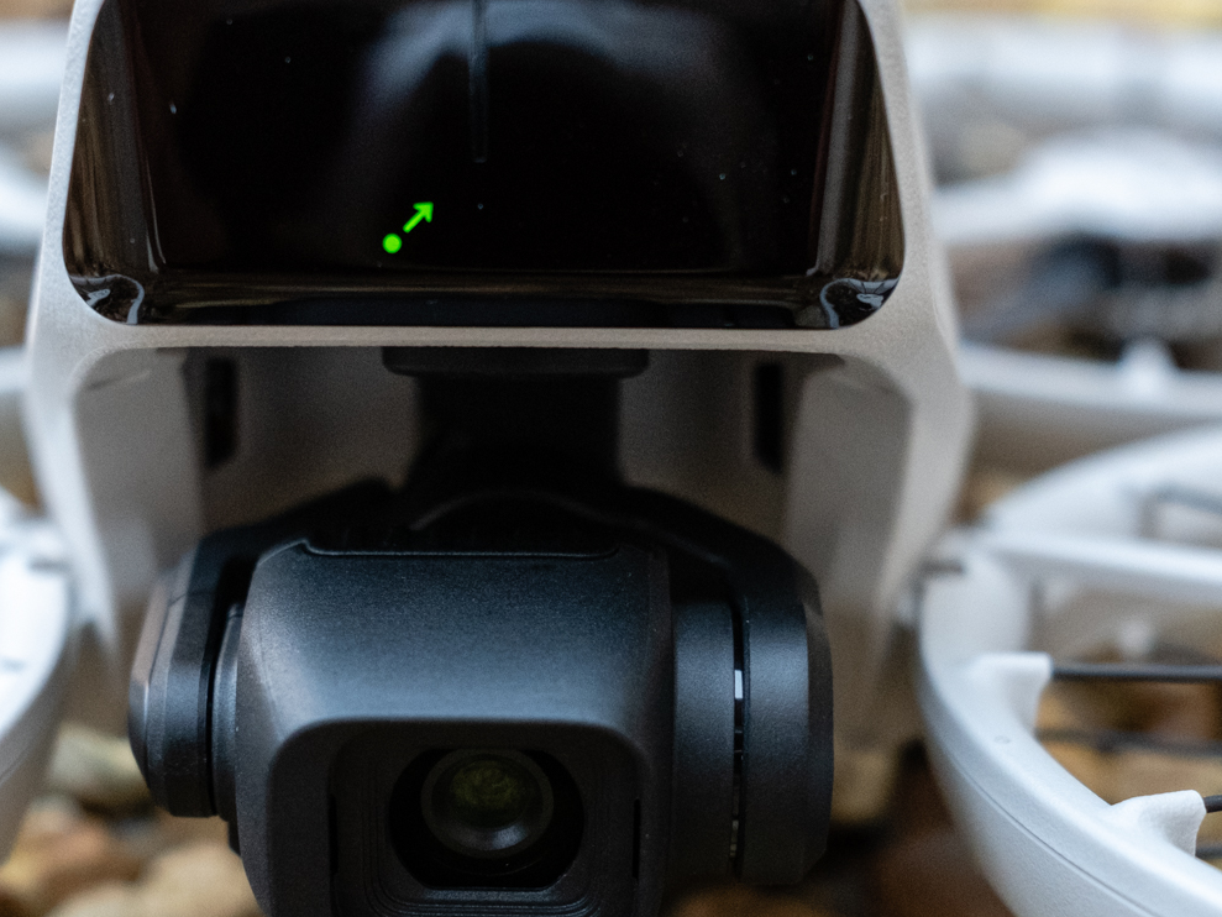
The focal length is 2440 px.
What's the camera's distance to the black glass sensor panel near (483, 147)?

11.2cm

